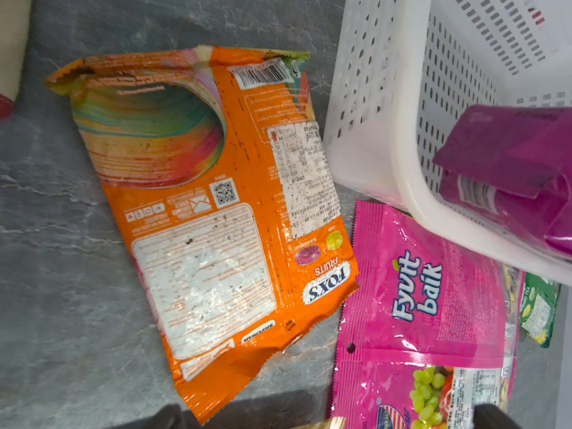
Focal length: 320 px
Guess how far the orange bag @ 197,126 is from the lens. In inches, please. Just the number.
6.0
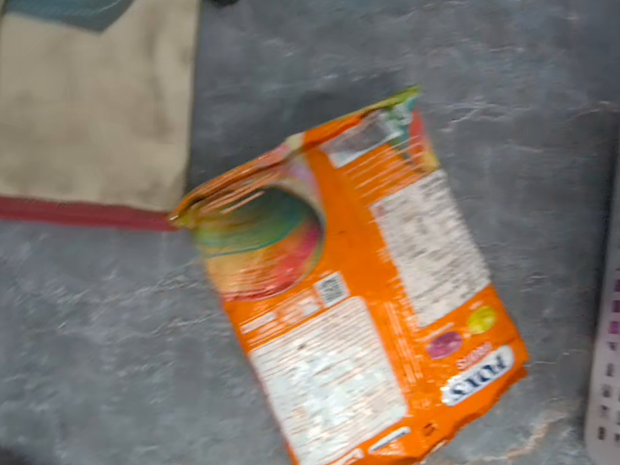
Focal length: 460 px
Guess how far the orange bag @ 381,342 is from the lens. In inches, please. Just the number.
8.4
